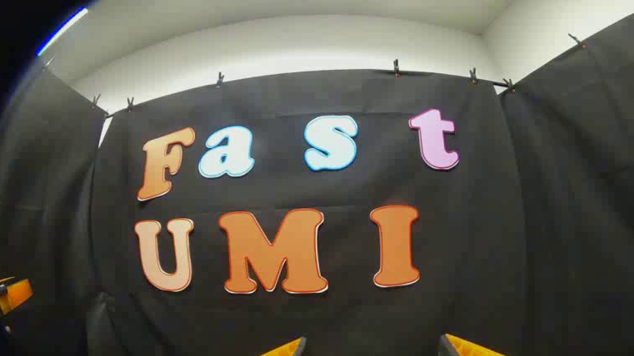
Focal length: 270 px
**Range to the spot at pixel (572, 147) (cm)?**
Around 63.0 centimetres.

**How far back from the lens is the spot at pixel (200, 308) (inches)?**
The camera is 31.4 inches from the spot at pixel (200, 308).

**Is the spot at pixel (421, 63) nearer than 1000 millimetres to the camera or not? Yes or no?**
no

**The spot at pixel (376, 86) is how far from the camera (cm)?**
Close to 110.9 centimetres.

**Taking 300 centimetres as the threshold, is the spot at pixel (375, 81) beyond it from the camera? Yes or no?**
no

